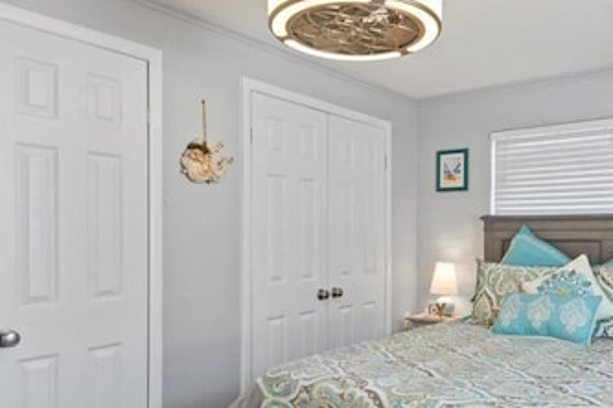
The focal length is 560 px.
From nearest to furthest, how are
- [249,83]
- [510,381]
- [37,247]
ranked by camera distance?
[510,381] → [37,247] → [249,83]

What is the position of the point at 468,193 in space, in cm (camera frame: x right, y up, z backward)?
(122, 7, -411)

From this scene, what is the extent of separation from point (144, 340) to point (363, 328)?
5.48 ft

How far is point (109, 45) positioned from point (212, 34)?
58 centimetres

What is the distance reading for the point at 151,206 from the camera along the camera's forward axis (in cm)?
268

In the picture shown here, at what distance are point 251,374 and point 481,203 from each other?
6.85 ft

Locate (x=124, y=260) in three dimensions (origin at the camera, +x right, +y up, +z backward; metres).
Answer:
(-0.78, -0.25, -2.57)

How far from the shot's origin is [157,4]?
277 centimetres

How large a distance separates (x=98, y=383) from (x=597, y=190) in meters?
3.06

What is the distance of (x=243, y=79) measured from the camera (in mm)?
3127

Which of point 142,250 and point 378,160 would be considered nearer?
point 142,250

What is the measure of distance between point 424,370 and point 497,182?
2.36 metres

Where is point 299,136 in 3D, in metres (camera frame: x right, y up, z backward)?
(-0.03, 0.39, -3.41)

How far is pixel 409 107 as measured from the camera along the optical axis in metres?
4.38

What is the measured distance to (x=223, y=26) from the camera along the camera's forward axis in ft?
9.92

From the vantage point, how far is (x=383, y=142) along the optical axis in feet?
13.4

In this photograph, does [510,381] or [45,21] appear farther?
[45,21]

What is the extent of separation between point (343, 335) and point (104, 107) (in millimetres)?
1990

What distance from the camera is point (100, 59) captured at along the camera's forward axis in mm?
2558

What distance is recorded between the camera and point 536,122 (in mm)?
3767

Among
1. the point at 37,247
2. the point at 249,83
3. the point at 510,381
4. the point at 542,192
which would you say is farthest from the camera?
the point at 542,192

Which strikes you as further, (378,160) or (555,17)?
(378,160)

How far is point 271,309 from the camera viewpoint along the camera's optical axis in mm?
3179
